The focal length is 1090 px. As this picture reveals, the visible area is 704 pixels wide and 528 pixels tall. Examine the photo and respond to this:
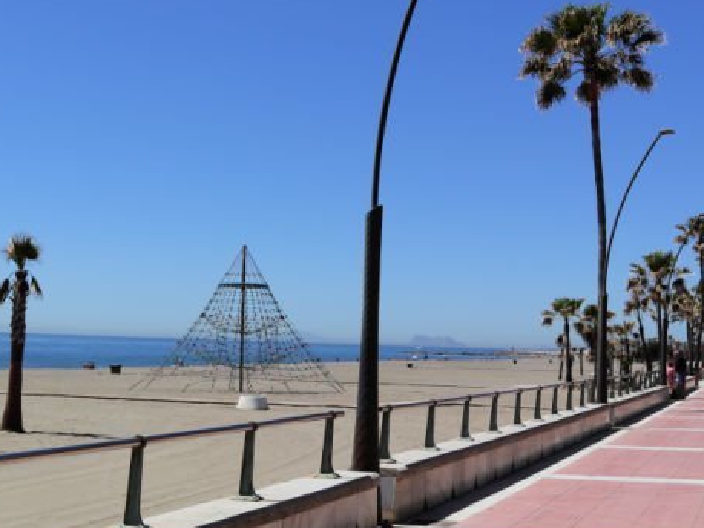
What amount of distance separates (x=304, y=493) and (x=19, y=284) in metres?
22.6

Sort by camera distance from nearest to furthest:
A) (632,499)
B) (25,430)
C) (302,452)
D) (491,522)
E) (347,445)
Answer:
(491,522) → (632,499) → (302,452) → (347,445) → (25,430)

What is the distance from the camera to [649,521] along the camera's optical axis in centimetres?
1132

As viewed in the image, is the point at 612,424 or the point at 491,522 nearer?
the point at 491,522

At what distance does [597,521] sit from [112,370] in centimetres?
6566

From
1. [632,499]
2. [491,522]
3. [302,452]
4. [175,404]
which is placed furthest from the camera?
[175,404]

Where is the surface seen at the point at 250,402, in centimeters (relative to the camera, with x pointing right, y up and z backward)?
(-329, -450, -3541)

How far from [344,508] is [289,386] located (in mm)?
45630

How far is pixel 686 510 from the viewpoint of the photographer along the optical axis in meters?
12.2

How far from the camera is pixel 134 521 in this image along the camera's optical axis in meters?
6.91

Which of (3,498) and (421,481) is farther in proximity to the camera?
(3,498)

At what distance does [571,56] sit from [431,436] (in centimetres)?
2117

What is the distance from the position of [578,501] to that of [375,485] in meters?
3.51

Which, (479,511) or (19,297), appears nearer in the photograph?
(479,511)

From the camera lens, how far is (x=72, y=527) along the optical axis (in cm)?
1234

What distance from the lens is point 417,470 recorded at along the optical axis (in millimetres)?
11294

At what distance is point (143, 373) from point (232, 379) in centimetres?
1706

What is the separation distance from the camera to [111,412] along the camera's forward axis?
3517cm

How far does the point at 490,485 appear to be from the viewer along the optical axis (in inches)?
554

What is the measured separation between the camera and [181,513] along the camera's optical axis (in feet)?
25.0

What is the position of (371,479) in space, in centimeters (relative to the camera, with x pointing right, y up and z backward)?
(18, -201, -1022)

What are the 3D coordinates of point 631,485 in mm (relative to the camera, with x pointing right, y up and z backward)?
(3624, -2879, -14363)

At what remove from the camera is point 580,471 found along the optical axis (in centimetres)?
1604
